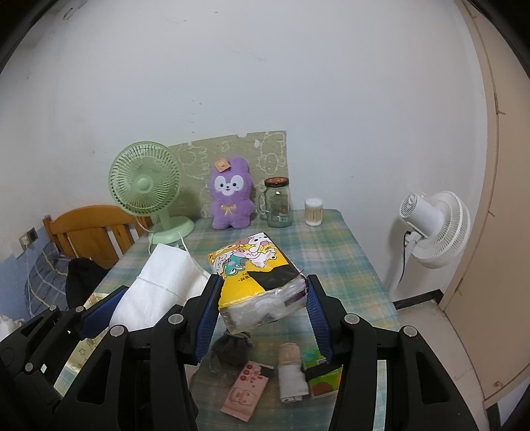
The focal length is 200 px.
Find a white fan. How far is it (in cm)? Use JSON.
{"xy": [439, 219], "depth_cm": 49.3}
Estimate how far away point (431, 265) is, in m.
0.512
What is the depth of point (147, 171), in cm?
46.3
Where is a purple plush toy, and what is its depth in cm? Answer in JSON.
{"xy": [232, 207], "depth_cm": 60.4}
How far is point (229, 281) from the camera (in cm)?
10.7
